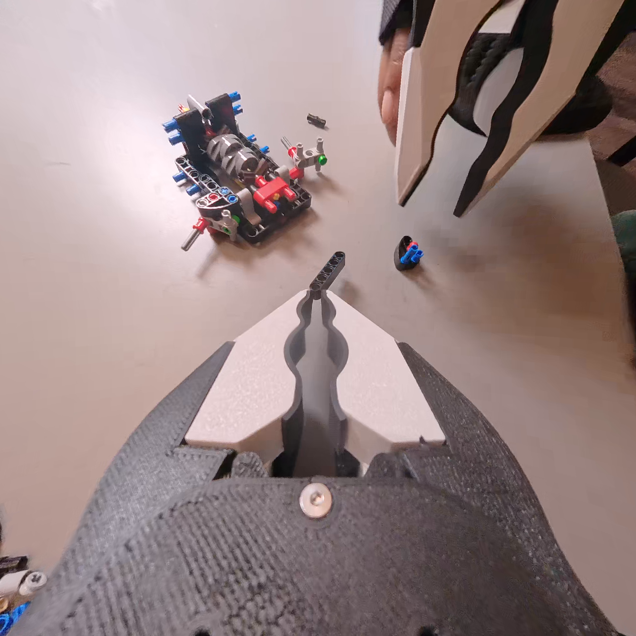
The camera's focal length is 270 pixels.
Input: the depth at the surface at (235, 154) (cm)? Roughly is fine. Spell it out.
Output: Seventeen centimetres.
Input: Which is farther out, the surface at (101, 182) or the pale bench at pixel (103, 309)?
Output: The surface at (101, 182).
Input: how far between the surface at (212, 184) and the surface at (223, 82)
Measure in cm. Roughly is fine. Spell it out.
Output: Thirteen centimetres.
